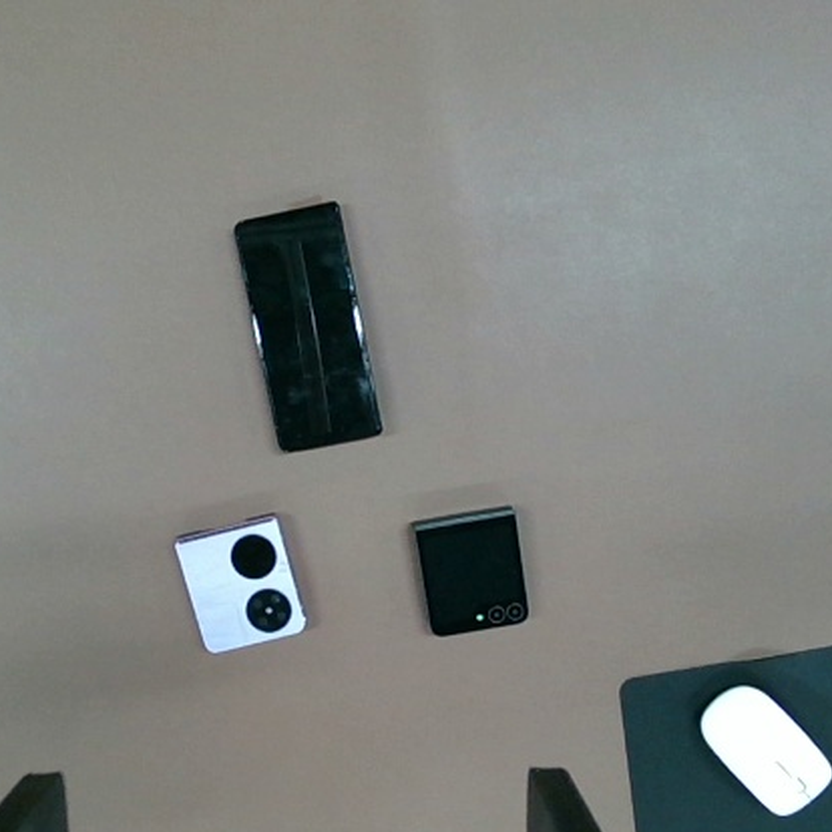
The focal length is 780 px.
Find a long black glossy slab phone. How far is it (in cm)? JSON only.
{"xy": [310, 336], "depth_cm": 52.5}
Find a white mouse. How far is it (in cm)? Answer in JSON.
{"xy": [752, 734], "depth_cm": 56.1}
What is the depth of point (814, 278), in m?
0.526
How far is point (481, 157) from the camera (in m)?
0.511
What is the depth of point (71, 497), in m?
0.547
